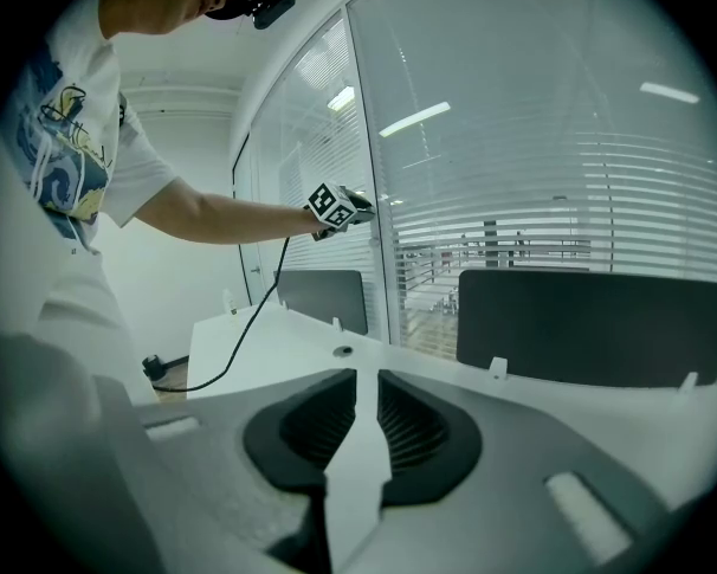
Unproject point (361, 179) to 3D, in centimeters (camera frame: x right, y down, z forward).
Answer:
(0.7, -34.1, 51.3)

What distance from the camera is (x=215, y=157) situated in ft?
5.736

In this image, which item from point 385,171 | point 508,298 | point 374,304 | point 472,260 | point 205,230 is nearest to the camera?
point 205,230

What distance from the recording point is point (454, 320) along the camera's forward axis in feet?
1.358

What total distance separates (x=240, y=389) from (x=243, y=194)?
1869 millimetres

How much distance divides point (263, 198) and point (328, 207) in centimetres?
107.1

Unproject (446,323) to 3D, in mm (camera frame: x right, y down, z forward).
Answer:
(229, 97, 432)

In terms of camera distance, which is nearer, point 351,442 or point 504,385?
point 351,442

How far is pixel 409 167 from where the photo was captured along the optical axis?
1.347 ft

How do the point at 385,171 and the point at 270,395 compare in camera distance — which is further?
the point at 385,171

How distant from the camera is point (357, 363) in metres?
0.494

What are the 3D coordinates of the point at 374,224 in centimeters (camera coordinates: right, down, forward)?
(4.6, -18.4, 50.5)

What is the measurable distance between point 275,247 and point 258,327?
518 millimetres

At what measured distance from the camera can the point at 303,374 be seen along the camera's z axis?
471mm

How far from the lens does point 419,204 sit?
0.421 m

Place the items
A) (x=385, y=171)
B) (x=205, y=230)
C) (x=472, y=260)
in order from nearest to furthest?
(x=205, y=230), (x=472, y=260), (x=385, y=171)

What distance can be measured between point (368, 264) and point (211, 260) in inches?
92.02

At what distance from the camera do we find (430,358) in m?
0.465

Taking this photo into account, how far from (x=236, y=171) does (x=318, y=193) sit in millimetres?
2323

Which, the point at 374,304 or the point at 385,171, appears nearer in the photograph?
the point at 385,171

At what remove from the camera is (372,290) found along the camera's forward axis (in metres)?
0.581

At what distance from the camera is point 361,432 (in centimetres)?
27.8

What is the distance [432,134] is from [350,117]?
32.1cm
